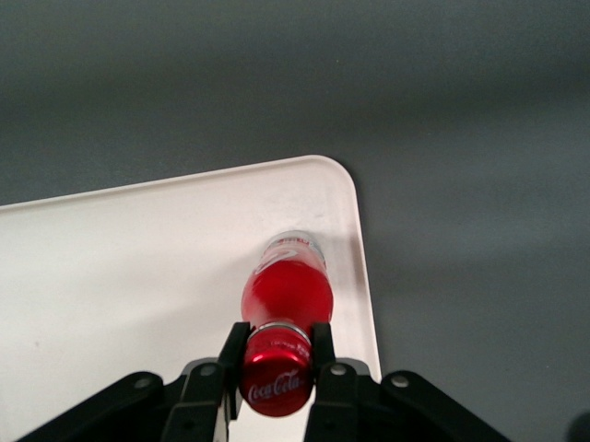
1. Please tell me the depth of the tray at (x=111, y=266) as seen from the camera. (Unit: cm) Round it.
31cm
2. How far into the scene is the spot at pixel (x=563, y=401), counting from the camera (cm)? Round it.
31cm
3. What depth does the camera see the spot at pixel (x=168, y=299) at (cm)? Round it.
31cm
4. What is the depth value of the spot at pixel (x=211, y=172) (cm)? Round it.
30cm
